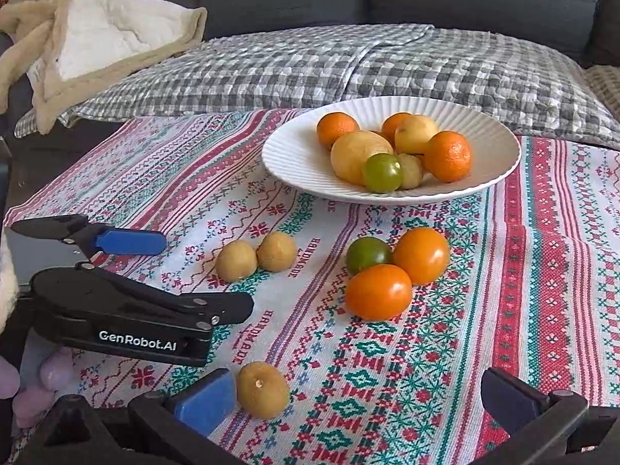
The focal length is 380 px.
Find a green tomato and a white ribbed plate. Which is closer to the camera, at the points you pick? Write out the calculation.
Green tomato: at (367, 253), depth ~ 22.2 cm
White ribbed plate: at (493, 140), depth ~ 29.6 cm
Depths: 22.2 < 29.6
Closer: green tomato
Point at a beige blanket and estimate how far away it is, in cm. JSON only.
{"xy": [96, 33], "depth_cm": 83.5}
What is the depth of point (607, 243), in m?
0.236
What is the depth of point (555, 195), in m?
0.283
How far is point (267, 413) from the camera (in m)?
0.160
